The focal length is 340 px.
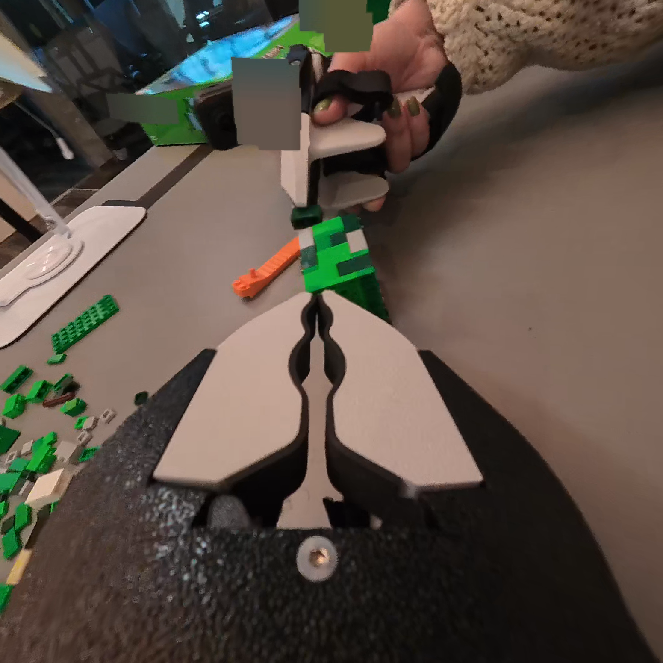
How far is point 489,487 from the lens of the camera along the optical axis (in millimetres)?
66

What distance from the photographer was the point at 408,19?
0.228m

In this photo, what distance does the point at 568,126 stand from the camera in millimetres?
270

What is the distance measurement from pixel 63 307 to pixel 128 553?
1.279 feet

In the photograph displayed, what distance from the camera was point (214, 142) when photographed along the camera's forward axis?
0.274 meters

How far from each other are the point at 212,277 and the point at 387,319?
0.185m

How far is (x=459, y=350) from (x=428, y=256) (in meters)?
0.077

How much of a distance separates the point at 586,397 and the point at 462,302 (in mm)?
75

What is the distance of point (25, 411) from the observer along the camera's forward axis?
0.862 feet

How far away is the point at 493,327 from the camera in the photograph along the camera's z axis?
189 millimetres

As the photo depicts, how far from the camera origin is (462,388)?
86mm

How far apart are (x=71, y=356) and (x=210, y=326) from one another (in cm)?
14.0

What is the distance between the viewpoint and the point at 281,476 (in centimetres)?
7.1

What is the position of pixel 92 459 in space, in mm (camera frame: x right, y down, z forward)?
(-47, 25, 66)

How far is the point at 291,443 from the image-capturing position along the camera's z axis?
7.1cm

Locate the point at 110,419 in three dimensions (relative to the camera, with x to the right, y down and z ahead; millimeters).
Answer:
(-152, 59, 230)

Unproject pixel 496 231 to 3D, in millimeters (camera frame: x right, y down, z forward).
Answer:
(107, -67, 229)
